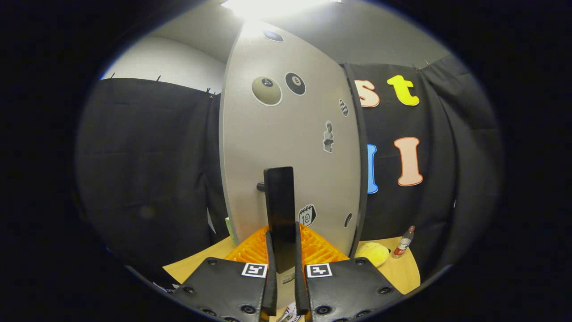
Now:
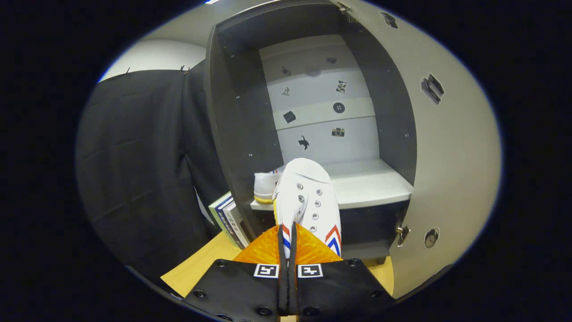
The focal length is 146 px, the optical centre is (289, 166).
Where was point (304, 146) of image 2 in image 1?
hidden
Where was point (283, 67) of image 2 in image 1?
hidden
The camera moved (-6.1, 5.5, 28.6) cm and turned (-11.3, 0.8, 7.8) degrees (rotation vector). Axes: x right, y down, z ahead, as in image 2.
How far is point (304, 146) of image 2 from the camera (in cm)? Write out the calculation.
In image 1: hidden, so can't triangulate
Depth ≈ 49.5 cm
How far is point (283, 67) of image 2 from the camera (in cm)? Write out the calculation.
In image 1: hidden, so can't triangulate
Depth ≈ 41.8 cm
